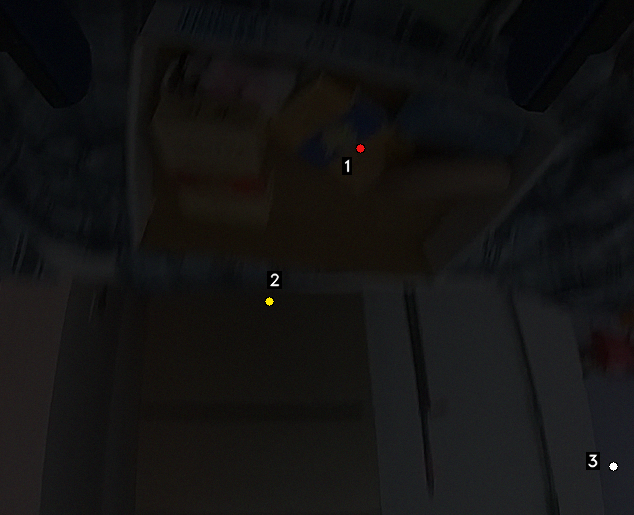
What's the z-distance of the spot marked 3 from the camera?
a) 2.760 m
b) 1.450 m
a) 2.760 m
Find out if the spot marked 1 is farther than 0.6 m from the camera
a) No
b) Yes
a) No
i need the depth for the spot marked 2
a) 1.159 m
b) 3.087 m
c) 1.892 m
a) 1.159 m
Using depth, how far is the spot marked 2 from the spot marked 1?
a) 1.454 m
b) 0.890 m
b) 0.890 m
